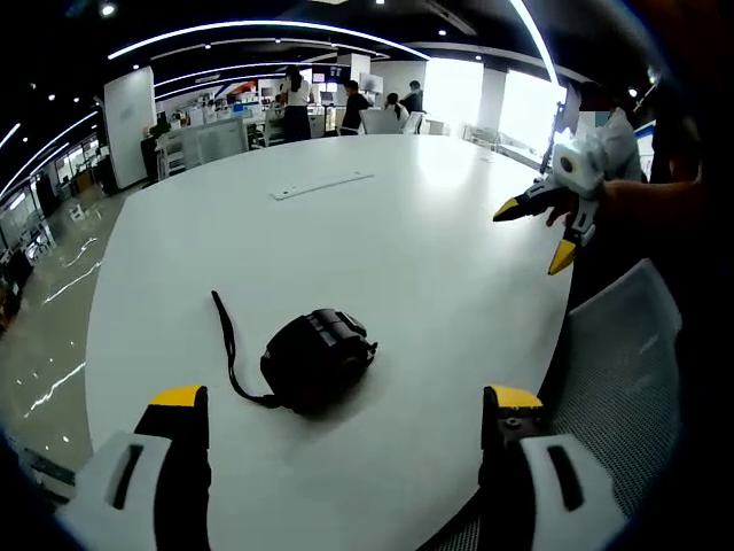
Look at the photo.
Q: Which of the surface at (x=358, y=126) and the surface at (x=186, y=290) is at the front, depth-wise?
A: The surface at (x=186, y=290).
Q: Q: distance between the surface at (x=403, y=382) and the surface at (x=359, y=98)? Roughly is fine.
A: 3.49 m.
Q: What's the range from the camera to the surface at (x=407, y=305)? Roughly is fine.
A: 0.30 m.
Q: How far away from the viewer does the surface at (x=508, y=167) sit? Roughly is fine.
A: 1.18 m.
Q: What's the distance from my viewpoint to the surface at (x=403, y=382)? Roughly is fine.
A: 0.23 m.
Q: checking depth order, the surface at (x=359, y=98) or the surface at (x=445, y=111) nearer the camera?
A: The surface at (x=359, y=98).
